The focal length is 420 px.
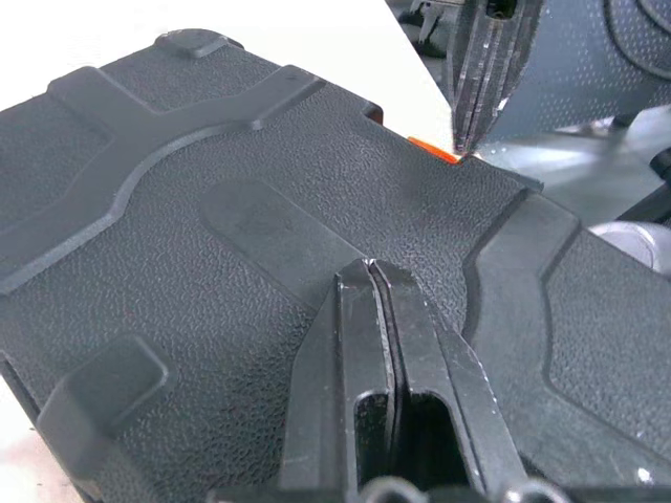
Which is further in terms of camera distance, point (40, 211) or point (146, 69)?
point (146, 69)

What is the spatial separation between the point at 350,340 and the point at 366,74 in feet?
0.83

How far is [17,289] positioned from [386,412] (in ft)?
0.33

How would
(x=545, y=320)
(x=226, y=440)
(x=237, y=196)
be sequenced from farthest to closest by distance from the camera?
(x=237, y=196), (x=545, y=320), (x=226, y=440)

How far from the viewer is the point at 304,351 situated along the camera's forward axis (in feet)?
0.24

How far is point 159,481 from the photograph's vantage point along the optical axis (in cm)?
8.1

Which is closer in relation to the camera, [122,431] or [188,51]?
[122,431]

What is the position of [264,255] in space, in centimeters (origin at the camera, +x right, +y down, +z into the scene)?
(-2.0, 0.1, 11.5)

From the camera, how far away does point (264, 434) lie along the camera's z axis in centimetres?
8.5

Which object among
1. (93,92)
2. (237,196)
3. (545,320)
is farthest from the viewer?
(93,92)

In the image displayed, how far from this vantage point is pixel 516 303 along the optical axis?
0.354 feet

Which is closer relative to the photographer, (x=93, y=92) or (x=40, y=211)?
(x=40, y=211)

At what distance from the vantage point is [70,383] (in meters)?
0.09

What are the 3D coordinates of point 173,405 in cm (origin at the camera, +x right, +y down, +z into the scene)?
(-3.5, 3.3, 8.8)

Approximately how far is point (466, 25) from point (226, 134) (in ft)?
0.31

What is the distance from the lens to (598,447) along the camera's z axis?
87mm

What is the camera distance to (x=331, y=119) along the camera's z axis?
15.5cm

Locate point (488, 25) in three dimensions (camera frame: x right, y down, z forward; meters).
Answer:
(0.054, -0.080, 0.144)

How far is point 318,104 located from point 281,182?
0.149 feet

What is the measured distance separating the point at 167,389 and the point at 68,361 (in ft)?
0.09

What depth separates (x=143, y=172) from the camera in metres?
0.13

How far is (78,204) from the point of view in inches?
4.83

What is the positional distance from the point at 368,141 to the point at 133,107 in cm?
9.1
